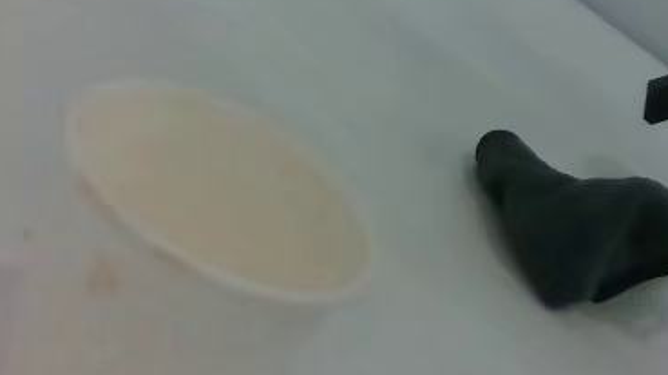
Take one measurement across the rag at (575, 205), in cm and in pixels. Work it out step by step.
True size ≈ 6.9 cm
Endpoints: (500, 234), (647, 178)
Size in pixels = √((647 - 500)² + (234 - 178)²) = 157 px
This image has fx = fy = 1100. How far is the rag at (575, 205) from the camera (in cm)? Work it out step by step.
Depth = focal length · true size / size in pixels = 1100 · 6.9 / 157 = 48.3 cm
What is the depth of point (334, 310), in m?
0.371
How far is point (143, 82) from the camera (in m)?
0.430
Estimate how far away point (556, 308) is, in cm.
45.6
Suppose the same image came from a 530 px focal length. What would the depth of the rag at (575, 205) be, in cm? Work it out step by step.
Depth = focal length · true size / size in pixels = 530 · 6.9 / 157 = 23.3 cm
